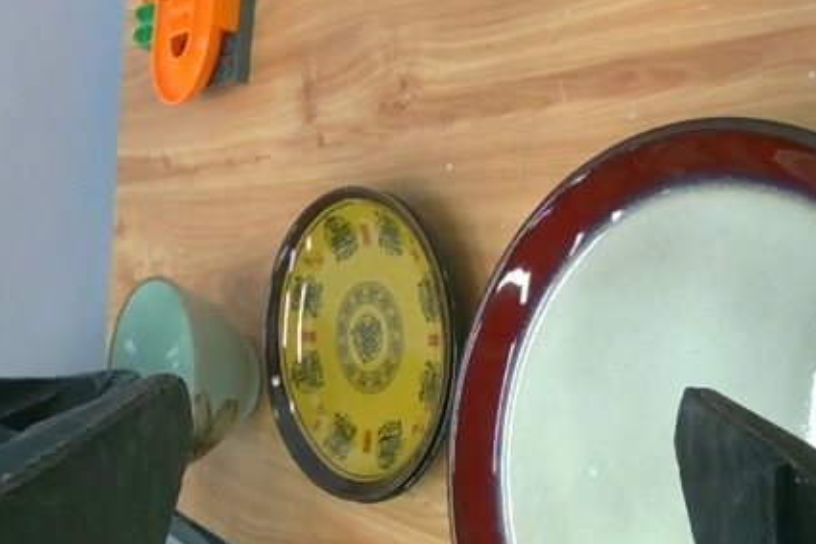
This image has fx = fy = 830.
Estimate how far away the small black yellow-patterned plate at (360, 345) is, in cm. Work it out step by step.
Physical size ~ 14.9 cm
Edge pixels: (341, 496), (379, 193)
Size in the image = sqrt((379 - 341)**2 + (496 - 193)**2) = 305 px
Distance from the camera = focal length * physical size / size in the image = 830 * 14.9 / 305 = 40.5 cm
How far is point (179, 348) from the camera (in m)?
0.467
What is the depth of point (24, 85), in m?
0.701
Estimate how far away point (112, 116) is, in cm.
74.7
